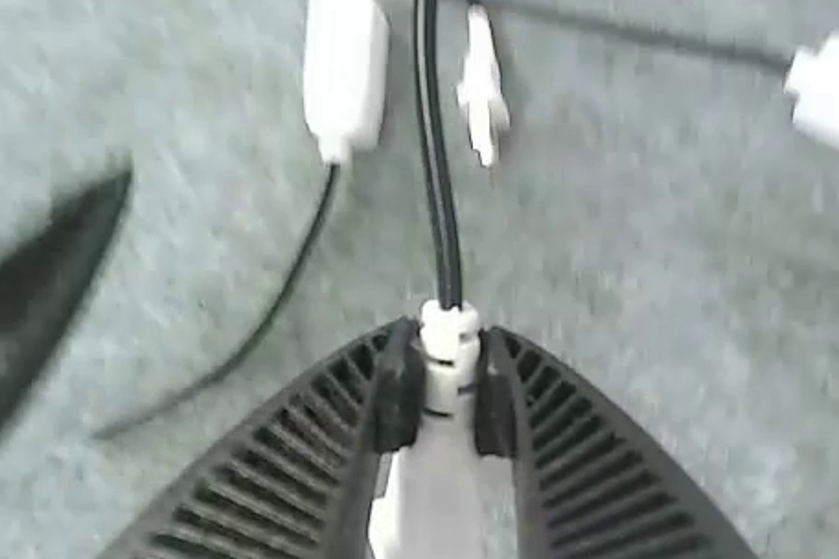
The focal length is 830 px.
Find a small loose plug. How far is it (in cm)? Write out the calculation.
Pixel: (482, 92)
Opposite edges: (467, 29), (494, 163)
Size in pixels = √((494 − 467)² + (163 − 29)²) = 137 px
Physical size ≈ 5.1 cm
Depth = focal length × physical size / size in pixels = 830 × 5.1 / 137 = 30.9 cm
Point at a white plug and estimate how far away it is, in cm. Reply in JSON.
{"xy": [435, 508], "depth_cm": 12.6}
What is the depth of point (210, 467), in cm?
9.3
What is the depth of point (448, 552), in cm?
12.8
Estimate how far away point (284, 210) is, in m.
0.30
